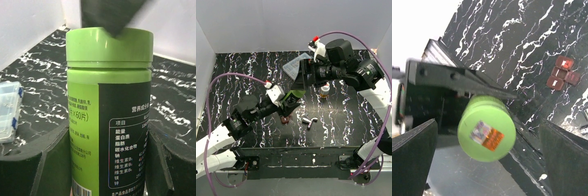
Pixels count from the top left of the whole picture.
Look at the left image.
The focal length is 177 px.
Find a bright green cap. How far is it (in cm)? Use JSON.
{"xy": [109, 49], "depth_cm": 8.1}
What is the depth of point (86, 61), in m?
0.086
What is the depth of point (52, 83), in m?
0.626
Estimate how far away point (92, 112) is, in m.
0.089
